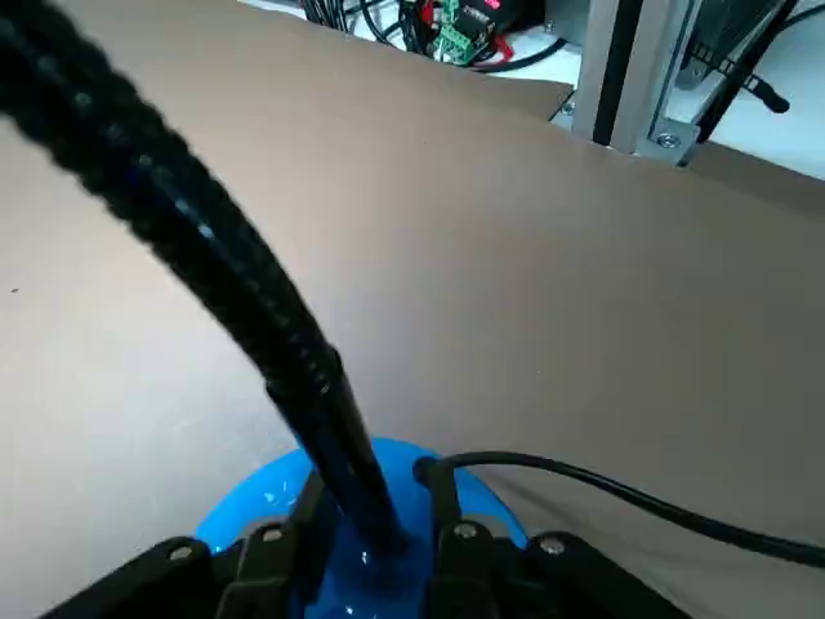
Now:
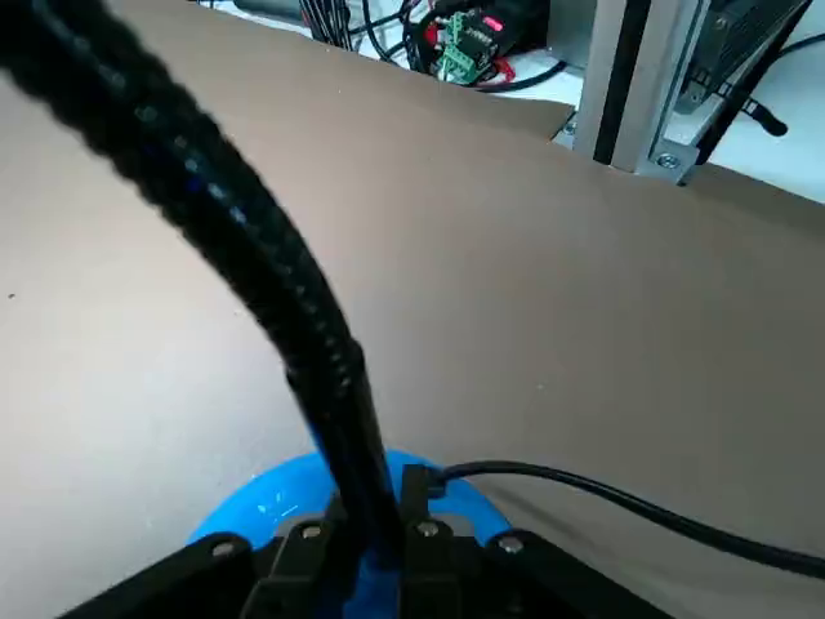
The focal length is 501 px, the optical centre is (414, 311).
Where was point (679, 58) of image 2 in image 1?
[679, 34]
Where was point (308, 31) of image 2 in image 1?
[302, 12]
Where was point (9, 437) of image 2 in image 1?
[19, 431]
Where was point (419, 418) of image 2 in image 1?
[419, 406]
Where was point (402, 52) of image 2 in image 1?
[398, 32]
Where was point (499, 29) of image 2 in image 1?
[496, 6]
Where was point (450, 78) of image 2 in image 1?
[447, 58]
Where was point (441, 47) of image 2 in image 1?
[438, 26]
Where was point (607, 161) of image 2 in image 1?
[606, 142]
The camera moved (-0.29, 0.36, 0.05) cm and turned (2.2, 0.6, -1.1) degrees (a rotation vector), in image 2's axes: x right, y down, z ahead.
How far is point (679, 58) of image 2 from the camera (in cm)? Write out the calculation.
In image 1: (679, 34)
Lens distortion: small
Corrected for the turn = (679, 34) rotated by (-2.2, -0.6, 1.1) degrees = (672, 65)
Disparity in x = 672 - 679 = -7 px, too small to triangulate
Estimated depth: about 22.9 cm
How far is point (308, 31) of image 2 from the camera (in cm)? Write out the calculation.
In image 1: (302, 12)
Lens distortion: small
Corrected for the turn = (302, 12) rotated by (-2.2, -0.6, 1.1) degrees = (304, 35)
Disparity in x = 304 - 308 = -4 px, too small to triangulate
Estimated depth: about 46.1 cm
